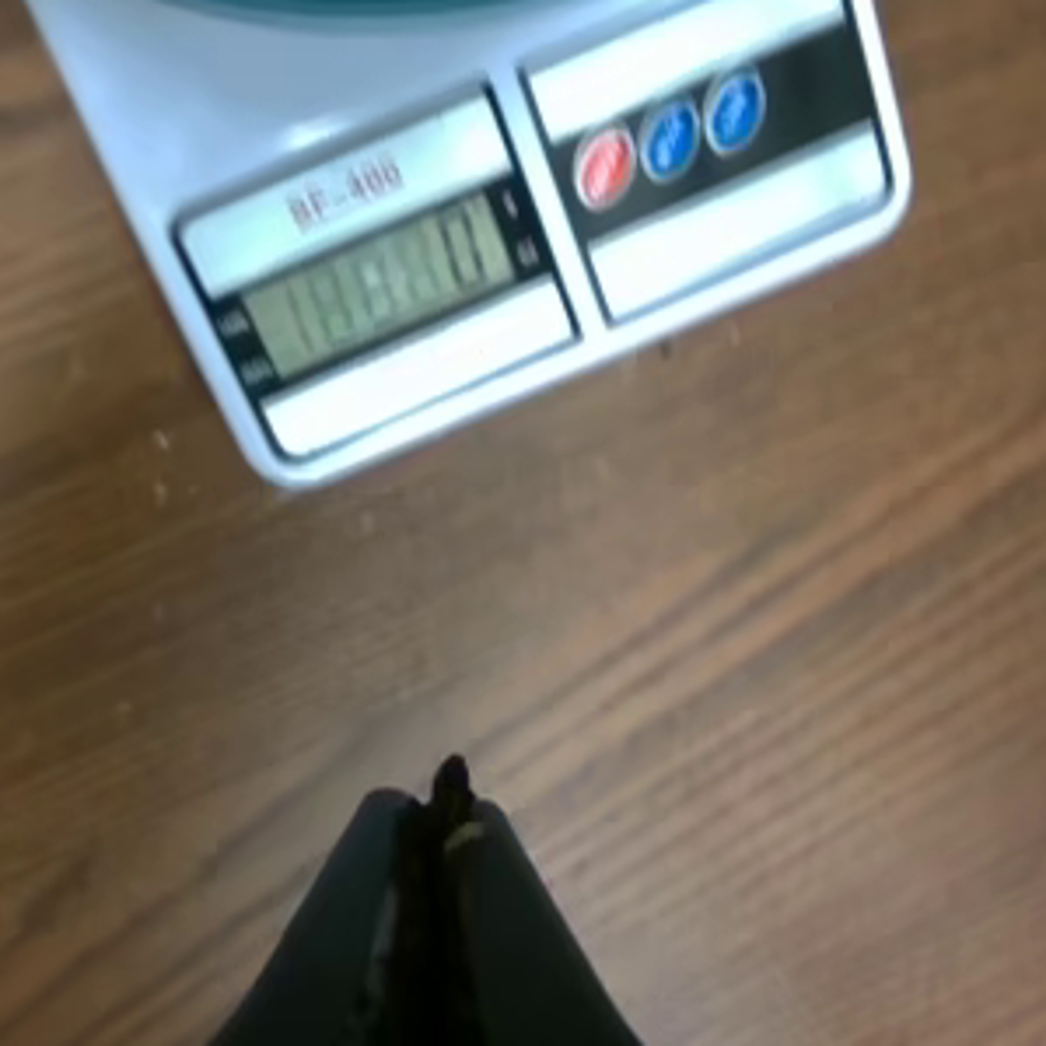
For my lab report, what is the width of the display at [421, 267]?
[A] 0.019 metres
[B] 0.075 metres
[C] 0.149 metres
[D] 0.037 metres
A

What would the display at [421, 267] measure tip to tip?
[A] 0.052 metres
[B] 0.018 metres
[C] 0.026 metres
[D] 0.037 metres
A

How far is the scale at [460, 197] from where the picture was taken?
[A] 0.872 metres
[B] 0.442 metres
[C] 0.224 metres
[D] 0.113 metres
C

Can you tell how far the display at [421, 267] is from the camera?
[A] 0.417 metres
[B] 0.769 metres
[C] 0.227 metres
C

